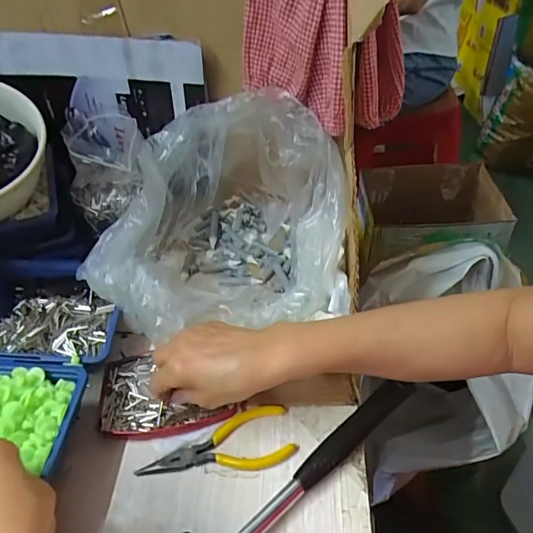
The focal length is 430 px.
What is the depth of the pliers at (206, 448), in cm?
35.9
